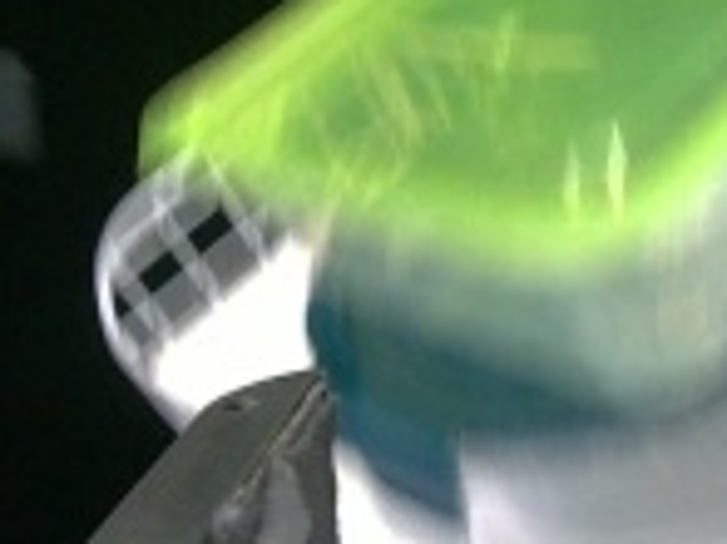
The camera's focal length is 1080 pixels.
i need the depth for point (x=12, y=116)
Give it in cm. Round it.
The camera is 32 cm from point (x=12, y=116).
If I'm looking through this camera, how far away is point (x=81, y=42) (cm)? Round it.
Depth: 137 cm.
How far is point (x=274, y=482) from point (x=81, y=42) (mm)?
It comes to 1354 mm.
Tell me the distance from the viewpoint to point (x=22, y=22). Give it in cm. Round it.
Its depth is about 133 cm.
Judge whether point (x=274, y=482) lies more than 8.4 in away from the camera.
No.
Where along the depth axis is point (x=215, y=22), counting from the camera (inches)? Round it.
59 in.
